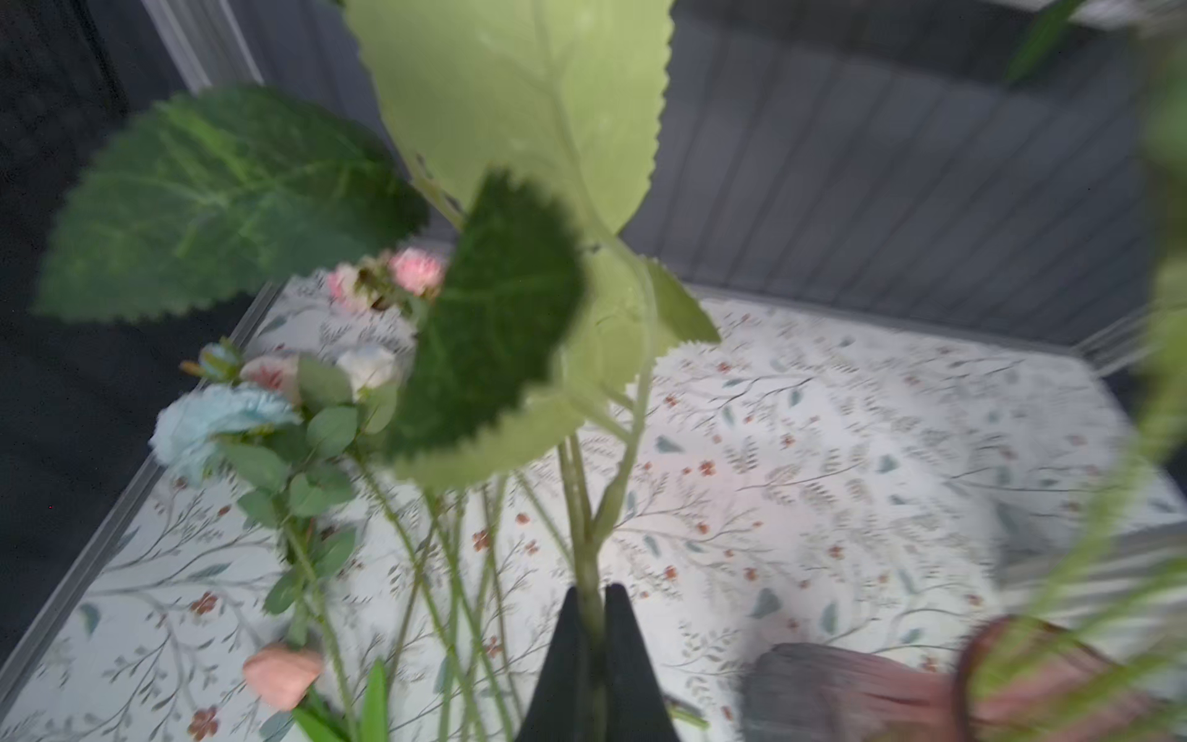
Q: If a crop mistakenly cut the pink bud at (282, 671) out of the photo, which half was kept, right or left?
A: Right
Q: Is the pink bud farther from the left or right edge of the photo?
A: Right
